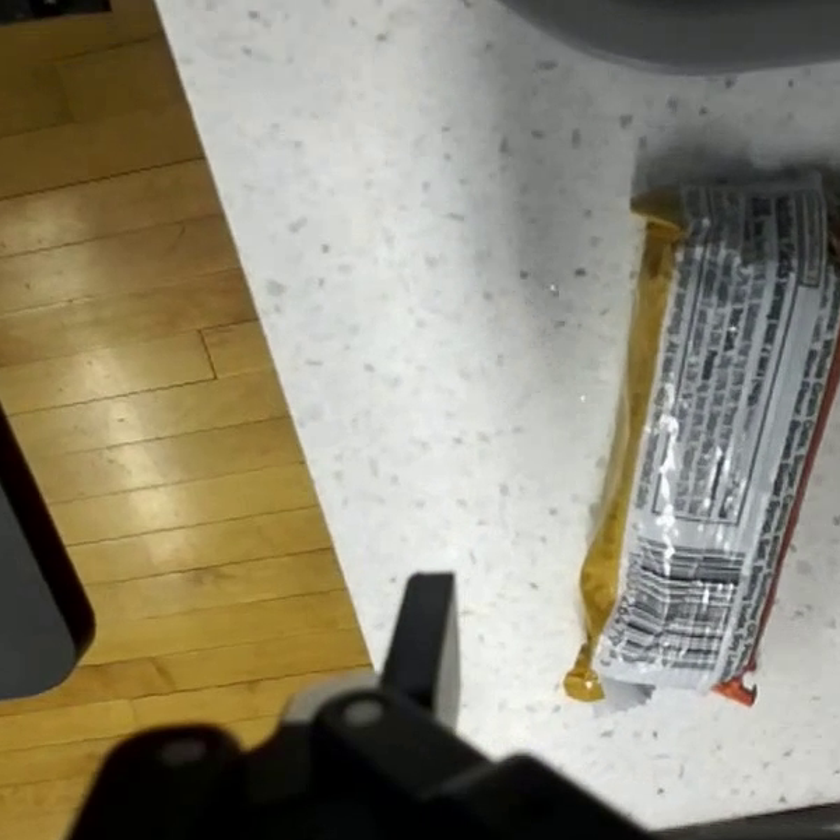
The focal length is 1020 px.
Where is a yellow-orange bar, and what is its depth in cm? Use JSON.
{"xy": [720, 447], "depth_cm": 20.3}
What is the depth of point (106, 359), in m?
1.164
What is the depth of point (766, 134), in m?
0.201
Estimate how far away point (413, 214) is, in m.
0.211
